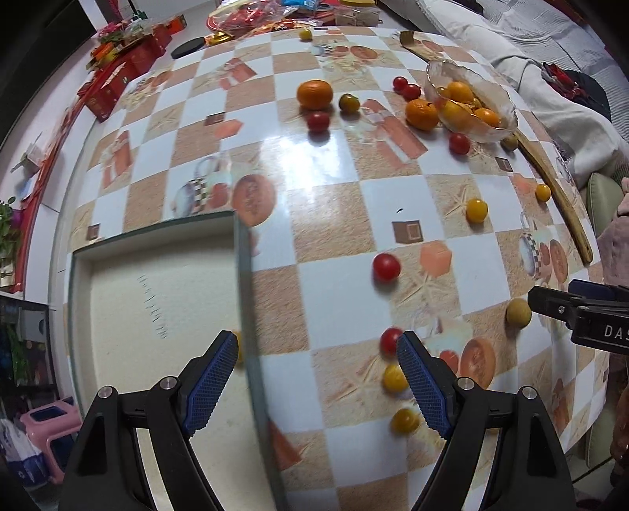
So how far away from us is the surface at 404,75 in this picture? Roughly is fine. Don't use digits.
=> twenty-four centimetres
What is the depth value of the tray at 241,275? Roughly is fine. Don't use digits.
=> sixteen centimetres
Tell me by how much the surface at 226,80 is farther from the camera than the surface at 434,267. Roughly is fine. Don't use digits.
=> six centimetres
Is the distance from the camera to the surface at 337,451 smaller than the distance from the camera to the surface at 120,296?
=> yep
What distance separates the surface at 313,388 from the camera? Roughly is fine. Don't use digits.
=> seventeen centimetres
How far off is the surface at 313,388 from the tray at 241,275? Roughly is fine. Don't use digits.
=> ten centimetres
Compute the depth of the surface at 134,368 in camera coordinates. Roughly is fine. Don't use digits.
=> sixteen centimetres
